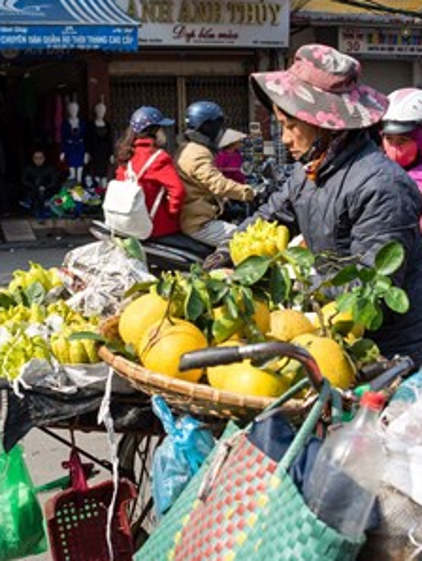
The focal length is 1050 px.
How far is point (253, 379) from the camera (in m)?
2.559
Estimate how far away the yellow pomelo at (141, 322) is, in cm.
288.9
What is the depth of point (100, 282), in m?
3.664
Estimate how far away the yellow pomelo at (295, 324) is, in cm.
282.6
